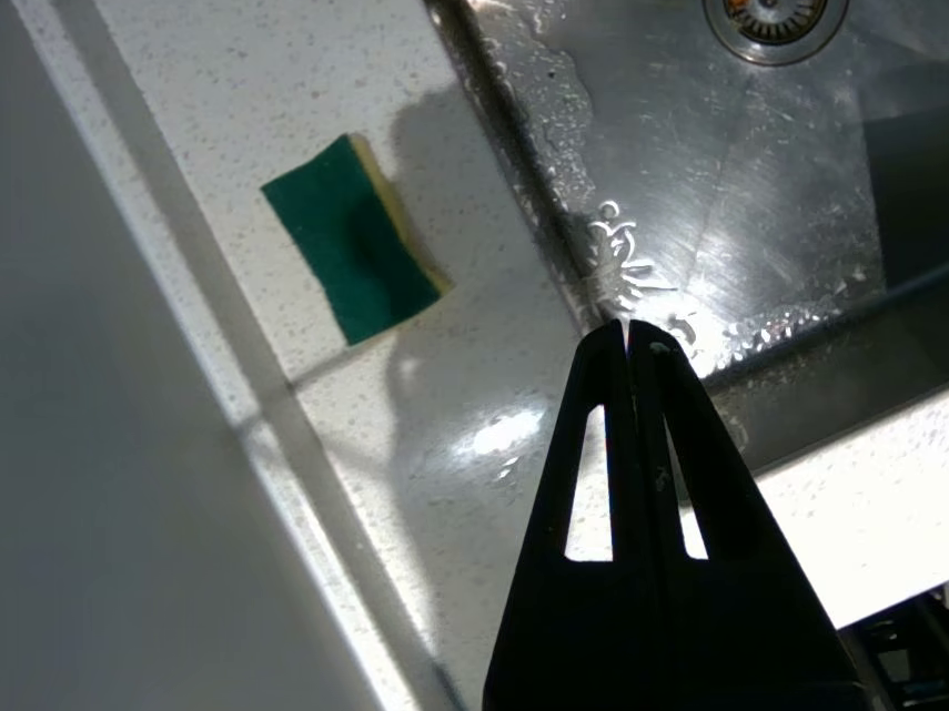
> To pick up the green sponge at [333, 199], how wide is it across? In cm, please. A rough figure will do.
6 cm
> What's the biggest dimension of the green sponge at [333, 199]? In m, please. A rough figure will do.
0.10 m
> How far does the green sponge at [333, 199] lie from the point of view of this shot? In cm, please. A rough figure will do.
38 cm
